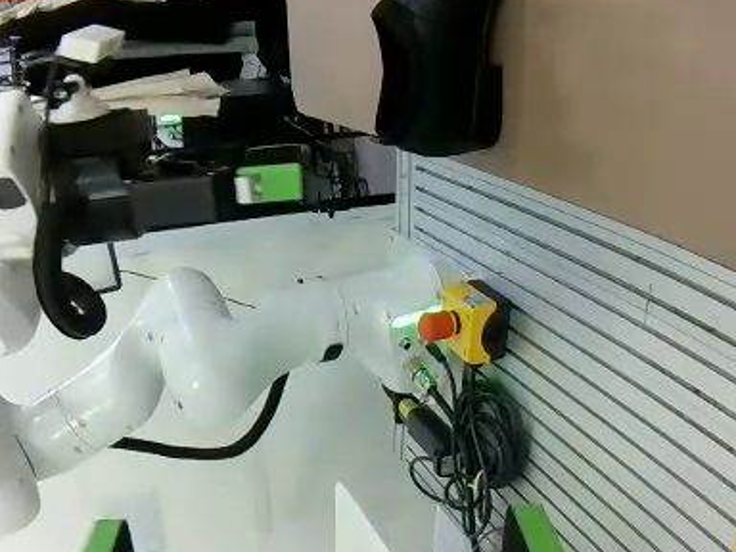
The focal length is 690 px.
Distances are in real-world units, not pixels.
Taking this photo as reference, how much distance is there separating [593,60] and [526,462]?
0.555m

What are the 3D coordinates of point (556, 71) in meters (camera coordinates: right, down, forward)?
(0.140, -0.151, 0.487)

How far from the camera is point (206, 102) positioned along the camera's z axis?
2.036 metres

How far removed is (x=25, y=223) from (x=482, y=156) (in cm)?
37.7

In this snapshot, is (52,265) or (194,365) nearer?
(52,265)

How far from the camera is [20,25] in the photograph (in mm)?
1737

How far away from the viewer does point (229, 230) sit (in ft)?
3.987

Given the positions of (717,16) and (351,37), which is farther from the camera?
(351,37)

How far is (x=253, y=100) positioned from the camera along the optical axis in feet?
8.954

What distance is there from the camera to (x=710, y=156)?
1.225ft

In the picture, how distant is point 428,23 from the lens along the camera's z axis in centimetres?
49.3

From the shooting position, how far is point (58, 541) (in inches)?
50.65

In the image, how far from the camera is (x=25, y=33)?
1765mm

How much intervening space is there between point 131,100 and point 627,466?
1.738 metres

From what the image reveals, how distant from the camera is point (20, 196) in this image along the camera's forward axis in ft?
1.306

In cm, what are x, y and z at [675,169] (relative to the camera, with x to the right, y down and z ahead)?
(19.1, -6.8, 40.1)

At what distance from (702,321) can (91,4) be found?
1.816 m

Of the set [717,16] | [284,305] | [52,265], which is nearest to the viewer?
[717,16]

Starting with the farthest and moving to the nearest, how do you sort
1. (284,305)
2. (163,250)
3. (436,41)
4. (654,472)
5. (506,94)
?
(163,250)
(284,305)
(654,472)
(506,94)
(436,41)

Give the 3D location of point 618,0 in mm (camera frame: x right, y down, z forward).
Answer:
(166, -182, 414)

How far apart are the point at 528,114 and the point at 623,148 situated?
0.108 m

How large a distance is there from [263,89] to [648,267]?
7.692 feet

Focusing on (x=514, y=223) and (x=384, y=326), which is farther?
(x=384, y=326)
